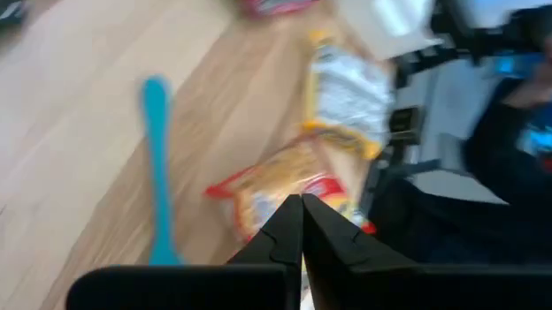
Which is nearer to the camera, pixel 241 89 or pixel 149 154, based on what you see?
pixel 149 154

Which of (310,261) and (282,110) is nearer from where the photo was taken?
(310,261)

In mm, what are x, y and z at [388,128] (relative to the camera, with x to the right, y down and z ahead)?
(148, -35, 375)

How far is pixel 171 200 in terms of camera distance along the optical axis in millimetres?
211

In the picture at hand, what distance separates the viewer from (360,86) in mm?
327

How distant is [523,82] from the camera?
59.2 cm

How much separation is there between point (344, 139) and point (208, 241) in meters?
0.183

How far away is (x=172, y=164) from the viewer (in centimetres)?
21.6

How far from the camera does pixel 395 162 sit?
372 millimetres

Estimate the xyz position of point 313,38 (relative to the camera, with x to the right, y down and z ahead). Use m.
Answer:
(0.041, -0.128, 0.314)

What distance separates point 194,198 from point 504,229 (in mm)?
601

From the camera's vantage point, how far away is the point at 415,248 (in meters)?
0.584

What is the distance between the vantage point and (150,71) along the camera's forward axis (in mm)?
215

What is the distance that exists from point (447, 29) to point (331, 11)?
18.12 inches

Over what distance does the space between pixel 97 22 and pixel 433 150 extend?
761 mm

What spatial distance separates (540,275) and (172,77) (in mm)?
235

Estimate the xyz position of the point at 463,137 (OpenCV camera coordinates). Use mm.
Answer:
(482, -45, 726)

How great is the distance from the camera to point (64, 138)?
0.570 ft

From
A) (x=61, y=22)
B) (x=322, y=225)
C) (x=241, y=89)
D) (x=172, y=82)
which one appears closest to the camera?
(x=322, y=225)

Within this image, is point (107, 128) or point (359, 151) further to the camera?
point (359, 151)

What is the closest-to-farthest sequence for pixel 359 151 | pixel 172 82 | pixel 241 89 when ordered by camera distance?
pixel 172 82 → pixel 241 89 → pixel 359 151

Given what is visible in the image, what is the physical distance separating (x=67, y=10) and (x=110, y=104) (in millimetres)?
65

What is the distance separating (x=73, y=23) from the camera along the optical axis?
0.186m
